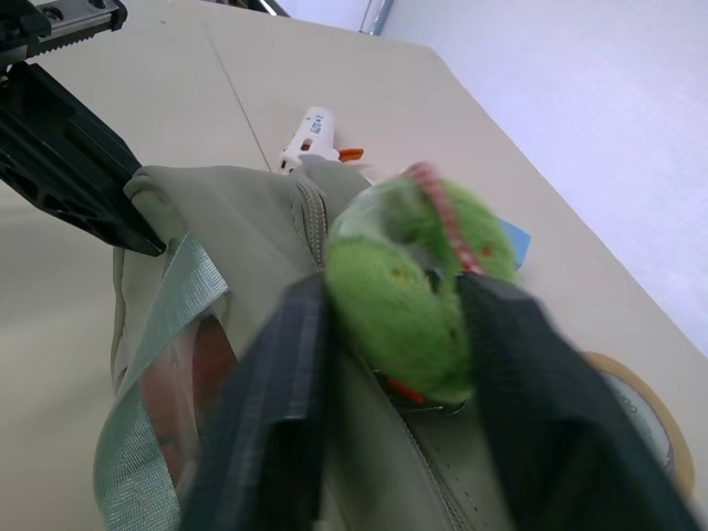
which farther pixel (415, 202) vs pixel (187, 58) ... pixel (187, 58)
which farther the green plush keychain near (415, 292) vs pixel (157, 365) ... pixel (157, 365)
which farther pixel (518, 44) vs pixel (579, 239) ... pixel (518, 44)
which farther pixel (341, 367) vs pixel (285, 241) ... pixel (285, 241)
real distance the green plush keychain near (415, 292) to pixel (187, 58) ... 484 mm
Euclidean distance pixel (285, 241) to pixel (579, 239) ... 486 mm
